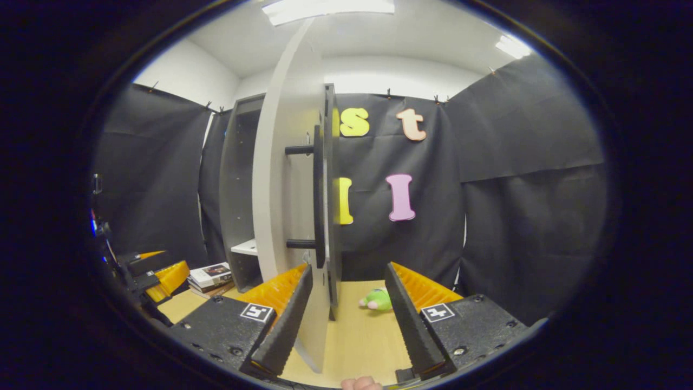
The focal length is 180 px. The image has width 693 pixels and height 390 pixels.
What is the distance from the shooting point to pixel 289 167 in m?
0.156

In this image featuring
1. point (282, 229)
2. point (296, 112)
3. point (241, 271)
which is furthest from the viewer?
point (241, 271)

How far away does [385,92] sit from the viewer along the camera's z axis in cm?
104.3

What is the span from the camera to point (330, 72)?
3.605ft

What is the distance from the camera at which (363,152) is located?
3.373 ft

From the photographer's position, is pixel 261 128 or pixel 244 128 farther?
pixel 244 128

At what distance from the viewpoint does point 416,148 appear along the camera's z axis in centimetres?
99.1

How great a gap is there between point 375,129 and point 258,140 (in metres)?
1.062

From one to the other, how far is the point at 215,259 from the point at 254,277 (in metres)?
0.661

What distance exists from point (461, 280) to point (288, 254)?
1.283 meters

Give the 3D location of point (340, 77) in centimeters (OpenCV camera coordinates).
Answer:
(-6.1, -110.7, 108.0)

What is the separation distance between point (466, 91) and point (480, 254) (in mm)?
1154

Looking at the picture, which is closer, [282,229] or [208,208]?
[282,229]

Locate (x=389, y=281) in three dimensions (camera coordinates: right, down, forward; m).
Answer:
(0.033, 0.077, 0.124)

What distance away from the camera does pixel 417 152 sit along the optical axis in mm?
985

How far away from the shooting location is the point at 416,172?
975 mm

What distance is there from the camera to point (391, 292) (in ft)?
0.364

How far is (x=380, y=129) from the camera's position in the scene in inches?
40.57

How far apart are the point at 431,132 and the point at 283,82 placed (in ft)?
3.642

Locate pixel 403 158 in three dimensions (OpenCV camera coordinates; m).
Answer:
(0.338, -0.281, 1.002)

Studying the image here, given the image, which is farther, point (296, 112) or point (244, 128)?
point (244, 128)

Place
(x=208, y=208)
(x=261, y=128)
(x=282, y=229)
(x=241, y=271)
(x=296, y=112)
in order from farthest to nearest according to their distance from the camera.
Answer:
(x=208, y=208) > (x=241, y=271) > (x=296, y=112) > (x=282, y=229) > (x=261, y=128)

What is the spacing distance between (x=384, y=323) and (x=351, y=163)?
94.4cm
